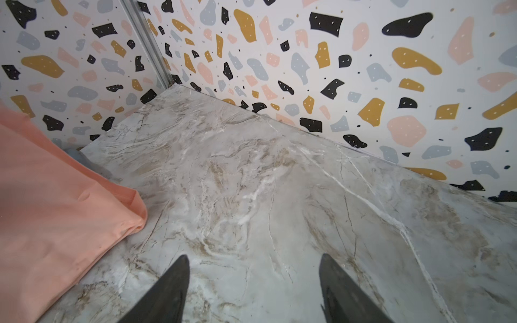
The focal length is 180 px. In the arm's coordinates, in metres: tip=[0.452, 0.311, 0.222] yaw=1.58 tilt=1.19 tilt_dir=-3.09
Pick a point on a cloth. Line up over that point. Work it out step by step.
Cloth: pixel (67, 213)
Spot straight below the gripper: (269, 303)
Gap right in the picture: about -0.264 m
Gap up in the picture: about 0.088 m
Picture right, in the arm's axes = (cos(yaw), sin(yaw)) = (cos(1.58), sin(1.58)) = (-0.009, 1.000)
Picture up, in the arm's axes = (-sin(yaw), cos(yaw)) = (-1.000, -0.009)
Move = gap right * picture right + gap up * picture up = -0.264 * (-0.009, 1.000) + 0.088 * (-1.000, -0.009) = (-0.086, -0.265) m
Target = tip + move = (0.452, 0.311) + (-0.086, -0.265) = (0.366, 0.046) m
Distance to move = sqrt((-0.086)^2 + (-0.265)^2) = 0.279 m
Already lined up (within 0.02 m)? 0.279 >= 0.02, so no
